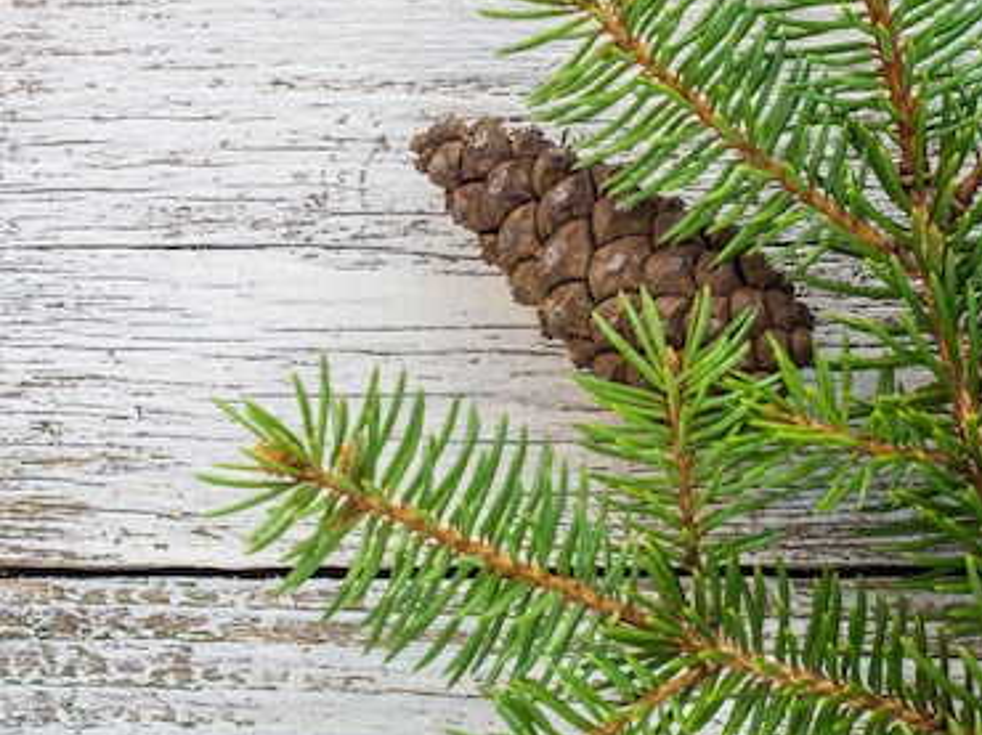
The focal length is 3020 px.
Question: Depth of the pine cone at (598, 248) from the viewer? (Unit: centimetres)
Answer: About 48.9 centimetres

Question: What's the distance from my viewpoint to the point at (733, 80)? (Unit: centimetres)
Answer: About 43.9 centimetres

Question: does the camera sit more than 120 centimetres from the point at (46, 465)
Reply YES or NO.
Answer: NO

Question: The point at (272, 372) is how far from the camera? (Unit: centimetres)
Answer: About 53.8 centimetres

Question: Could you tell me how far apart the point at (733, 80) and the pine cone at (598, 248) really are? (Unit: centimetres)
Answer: About 6.1 centimetres

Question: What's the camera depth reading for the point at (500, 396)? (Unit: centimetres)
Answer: About 53.6 centimetres

